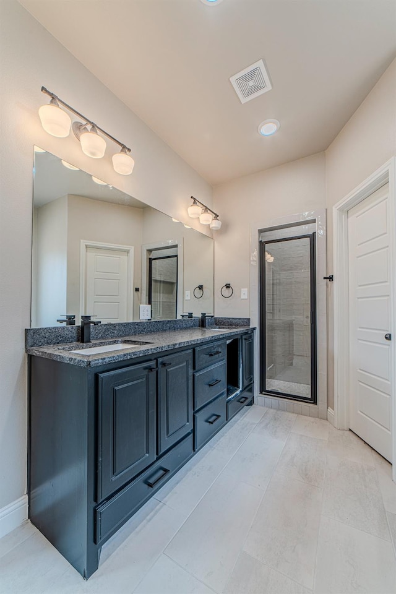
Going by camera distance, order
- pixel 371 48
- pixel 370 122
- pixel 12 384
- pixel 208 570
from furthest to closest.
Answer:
pixel 370 122, pixel 371 48, pixel 12 384, pixel 208 570

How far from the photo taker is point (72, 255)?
1.63 metres

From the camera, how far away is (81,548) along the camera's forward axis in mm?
1015

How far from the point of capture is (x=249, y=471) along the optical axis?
65.5 inches

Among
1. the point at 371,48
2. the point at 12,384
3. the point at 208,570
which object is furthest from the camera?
the point at 371,48

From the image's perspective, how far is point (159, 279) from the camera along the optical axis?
7.76 ft

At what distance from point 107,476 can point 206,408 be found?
89cm

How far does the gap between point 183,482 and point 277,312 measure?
1.95 m

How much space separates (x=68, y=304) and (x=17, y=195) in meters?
0.67

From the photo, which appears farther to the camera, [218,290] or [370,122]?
[218,290]

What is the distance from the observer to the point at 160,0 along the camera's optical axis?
130 centimetres

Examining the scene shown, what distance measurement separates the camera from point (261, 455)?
6.06 ft

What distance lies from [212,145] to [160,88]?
30.6 inches

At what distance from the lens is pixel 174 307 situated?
8.45ft

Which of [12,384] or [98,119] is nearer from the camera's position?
[12,384]

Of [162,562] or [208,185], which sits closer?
[162,562]

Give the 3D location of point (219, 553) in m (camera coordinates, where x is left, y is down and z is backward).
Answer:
(-0.10, 1.18, -1.11)

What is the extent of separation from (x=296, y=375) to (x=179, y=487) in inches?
69.3

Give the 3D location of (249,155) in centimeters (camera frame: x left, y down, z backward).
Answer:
(-56, -154, -262)

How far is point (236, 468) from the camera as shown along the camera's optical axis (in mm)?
1699

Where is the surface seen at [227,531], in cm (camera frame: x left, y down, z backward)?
(-15, 119, -121)

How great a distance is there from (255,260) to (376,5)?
6.49 feet

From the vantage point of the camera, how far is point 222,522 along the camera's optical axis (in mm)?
1268
